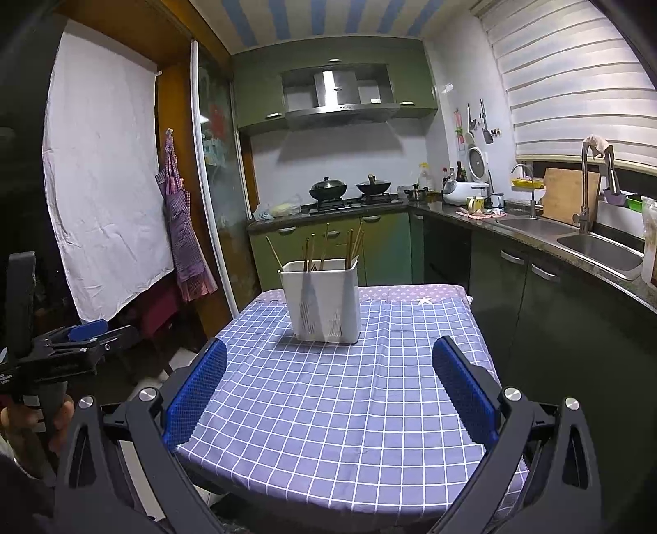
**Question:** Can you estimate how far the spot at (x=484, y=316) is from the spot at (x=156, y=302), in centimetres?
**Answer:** ~180.9 centimetres

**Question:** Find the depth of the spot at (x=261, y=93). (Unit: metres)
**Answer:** Depth: 1.706 metres.

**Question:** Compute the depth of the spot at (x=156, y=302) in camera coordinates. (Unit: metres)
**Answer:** 1.283 metres from the camera.

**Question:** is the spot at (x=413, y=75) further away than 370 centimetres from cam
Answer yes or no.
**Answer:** no

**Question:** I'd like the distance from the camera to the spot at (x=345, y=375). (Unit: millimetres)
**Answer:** Maybe 408 millimetres.

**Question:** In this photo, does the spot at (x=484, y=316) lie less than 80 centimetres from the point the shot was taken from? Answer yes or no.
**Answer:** no

